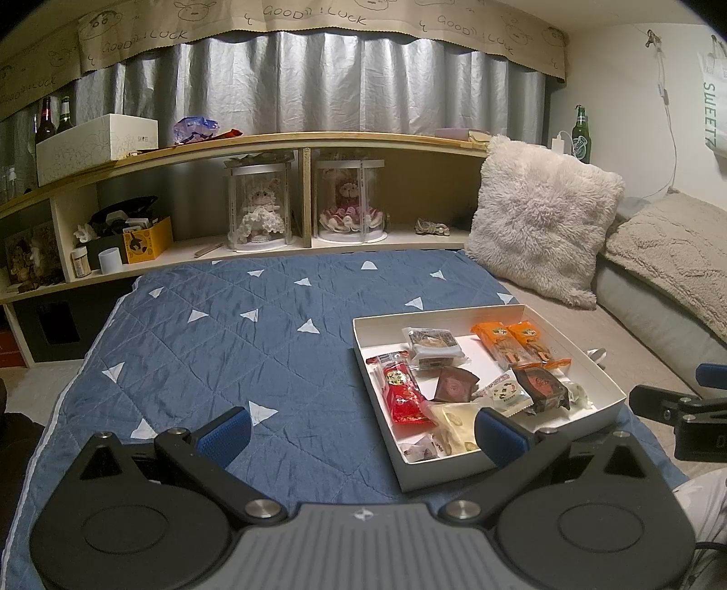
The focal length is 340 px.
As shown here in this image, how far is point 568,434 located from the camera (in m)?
0.338

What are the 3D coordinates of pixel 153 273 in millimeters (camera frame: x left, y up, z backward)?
(505, 139, -701)

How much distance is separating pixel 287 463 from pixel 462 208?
107.2cm

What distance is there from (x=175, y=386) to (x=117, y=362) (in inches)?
5.00

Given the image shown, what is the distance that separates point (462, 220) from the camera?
1.114 metres

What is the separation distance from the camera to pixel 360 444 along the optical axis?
37.1 centimetres

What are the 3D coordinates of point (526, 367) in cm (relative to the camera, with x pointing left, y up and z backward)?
(-24.0, -5.2, -45.5)

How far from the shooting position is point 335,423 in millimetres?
396

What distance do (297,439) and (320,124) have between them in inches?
38.55

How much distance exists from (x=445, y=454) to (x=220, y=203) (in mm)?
1004

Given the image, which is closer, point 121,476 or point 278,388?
point 121,476

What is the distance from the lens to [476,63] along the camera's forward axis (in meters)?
0.889

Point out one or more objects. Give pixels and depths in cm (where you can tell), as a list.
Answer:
- beige paper valance (282,27)
- pleated silver curtain (317,81): 86.3 cm
- quilted blue blanket (218,327): 53.7 cm
- white bag (711,113)
- wooden shelf (272,143): 67.5 cm

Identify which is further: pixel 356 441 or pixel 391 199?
pixel 391 199

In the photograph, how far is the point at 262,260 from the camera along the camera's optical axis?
0.765m

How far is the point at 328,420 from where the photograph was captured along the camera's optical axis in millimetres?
401

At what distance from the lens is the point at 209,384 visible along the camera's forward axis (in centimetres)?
42.9

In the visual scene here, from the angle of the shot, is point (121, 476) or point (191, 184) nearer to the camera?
point (121, 476)
